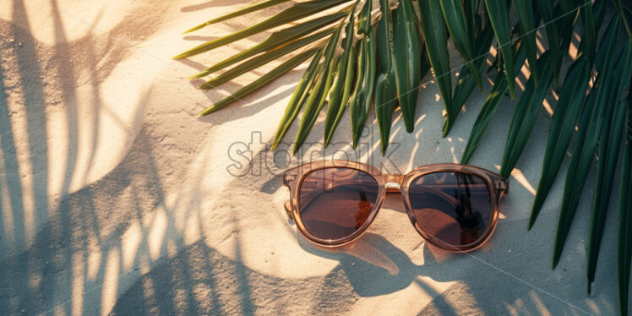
Query: How far from the camera would you say the tinted lens at (336, 201) is? Round it.
Result: 37 cm
Query: Find the depth of the spot at (498, 209). Round it.
Result: 36 cm
Query: Looking at this photo, what's the depth of the sunglasses at (422, 190)? Round it.
Result: 37 cm
Query: Could you estimate how far the palm leaf at (588, 137) is from the camera? Round it.
Result: 34 cm
Query: Roughly how far is the sunglasses at (422, 190) from the sunglasses frame at (393, 187) in the actual scene? Round it.
Result: 2 cm
